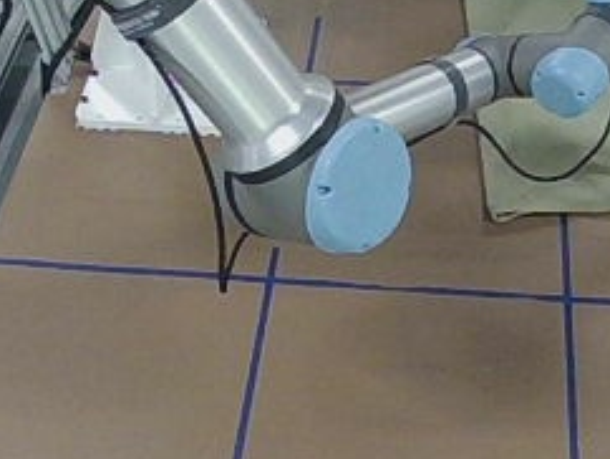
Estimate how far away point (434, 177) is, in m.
1.359
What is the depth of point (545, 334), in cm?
120.3
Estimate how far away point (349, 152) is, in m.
0.764
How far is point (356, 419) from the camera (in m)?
1.127
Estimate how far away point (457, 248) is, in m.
1.284
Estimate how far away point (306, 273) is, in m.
1.257
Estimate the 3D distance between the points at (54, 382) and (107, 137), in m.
0.425
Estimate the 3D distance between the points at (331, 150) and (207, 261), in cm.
55.0
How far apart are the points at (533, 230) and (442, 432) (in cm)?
34.5
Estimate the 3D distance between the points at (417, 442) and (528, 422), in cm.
13.7
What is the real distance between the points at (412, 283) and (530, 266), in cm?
16.5
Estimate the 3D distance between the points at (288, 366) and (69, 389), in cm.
27.1
